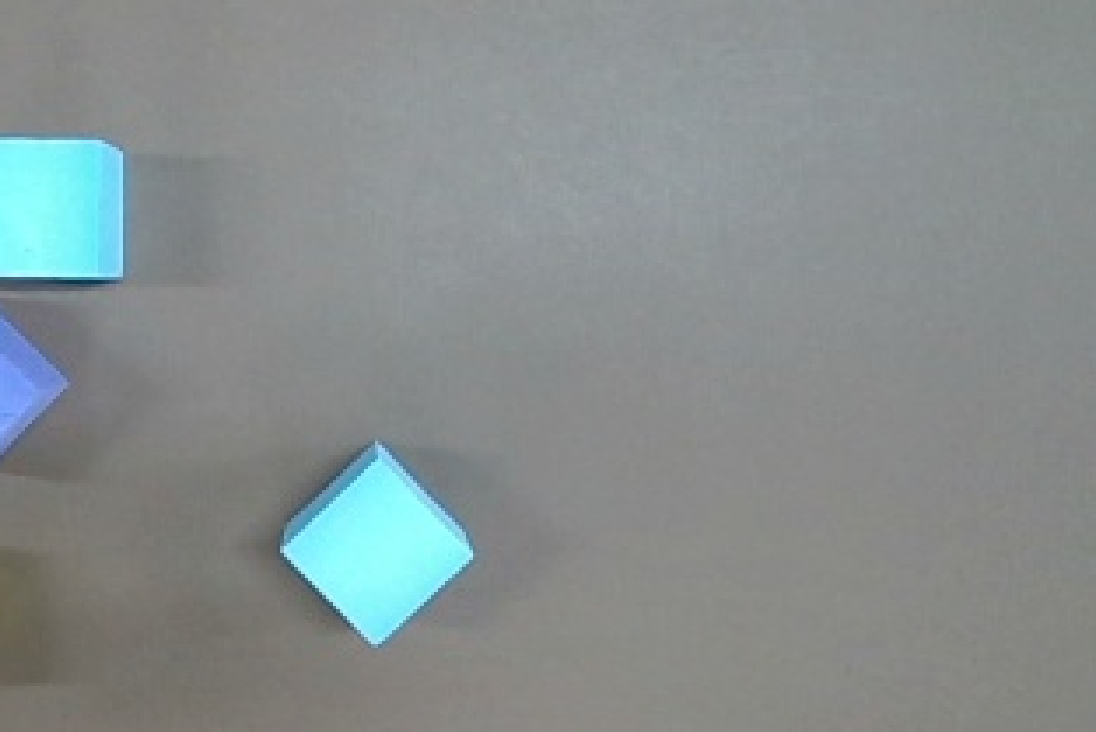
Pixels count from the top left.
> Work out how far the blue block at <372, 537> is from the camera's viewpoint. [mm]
The depth is 588 millimeters.
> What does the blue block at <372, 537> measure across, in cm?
Maybe 6.4 centimeters.
